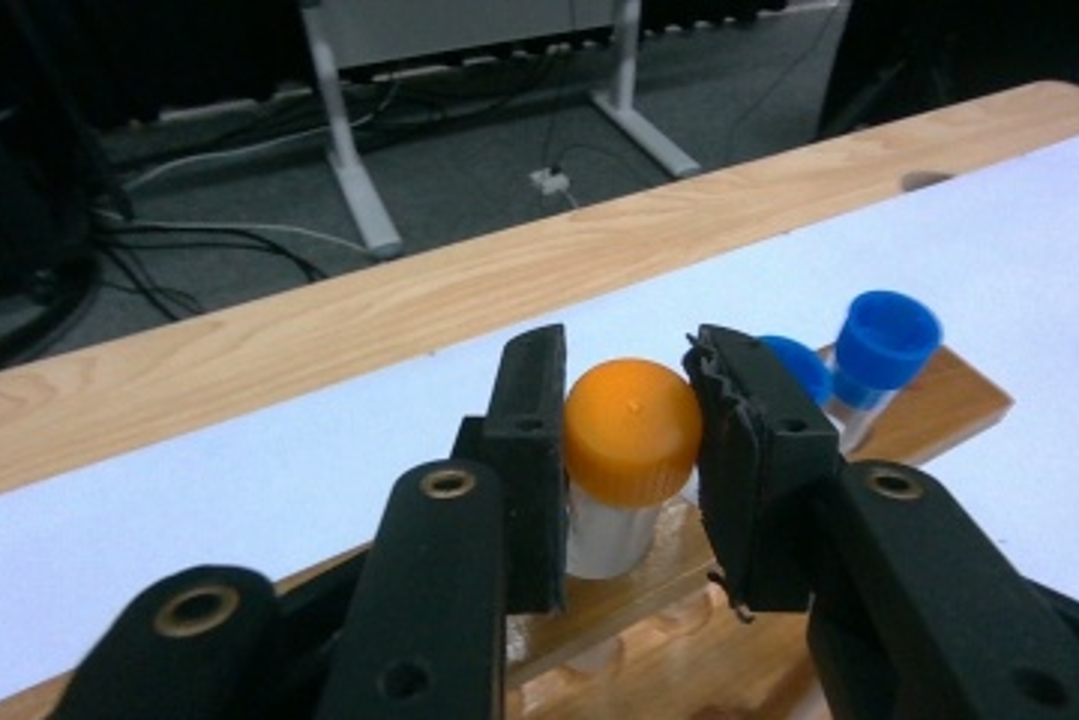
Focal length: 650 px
Is the blue cap at (888,337) narrow enough to fit in the gripper, which opens to 0.029 meters? (yes/no)
Answer: yes
From the viewpoint of the camera, is the orange cap at (633,415) to the right or left of the blue cap at (888,337)?
Answer: left
